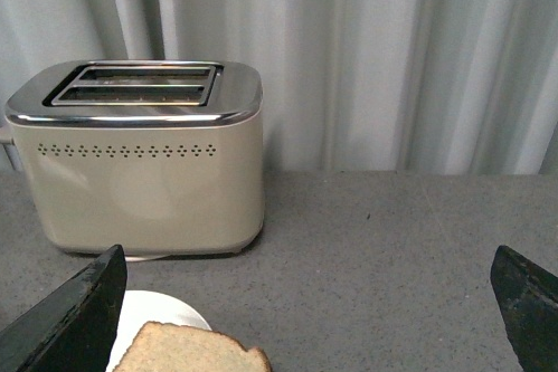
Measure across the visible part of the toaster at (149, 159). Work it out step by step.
Actual size ≈ 23.6 cm
Edge pixels: (21, 159), (262, 159)
Size in the image = 262 − 21 = 241 px
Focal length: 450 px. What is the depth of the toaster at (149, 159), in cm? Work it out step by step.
Distance = focal length × actual size / size in the image = 450 × 23.6 / 241 = 44.1 cm
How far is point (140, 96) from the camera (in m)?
0.440
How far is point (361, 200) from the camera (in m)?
0.600
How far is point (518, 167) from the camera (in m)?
0.668
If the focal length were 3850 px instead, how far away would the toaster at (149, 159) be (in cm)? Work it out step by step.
Distance = focal length × actual size / size in the image = 3850 × 23.6 / 241 = 377.0 cm
